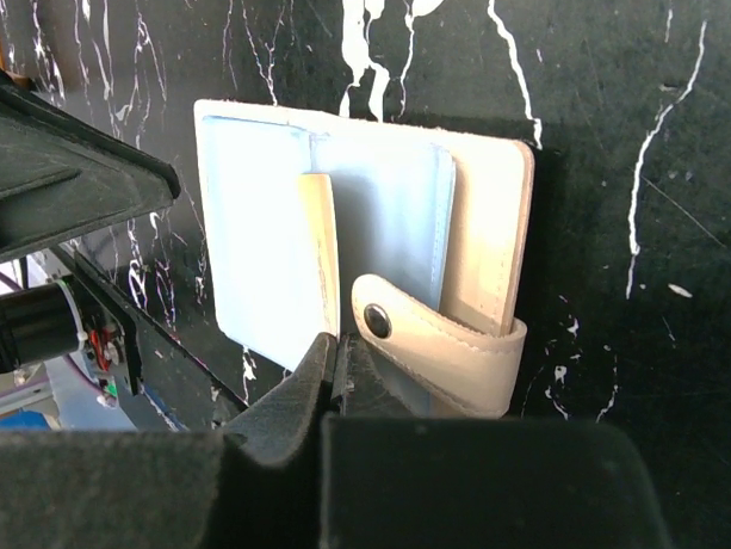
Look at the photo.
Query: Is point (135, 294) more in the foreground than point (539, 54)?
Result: No
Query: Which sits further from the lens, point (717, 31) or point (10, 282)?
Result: point (10, 282)
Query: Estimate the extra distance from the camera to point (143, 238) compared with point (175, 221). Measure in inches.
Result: 1.6
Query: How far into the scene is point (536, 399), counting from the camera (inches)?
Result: 5.4
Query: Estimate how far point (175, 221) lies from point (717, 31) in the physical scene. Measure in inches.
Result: 9.6
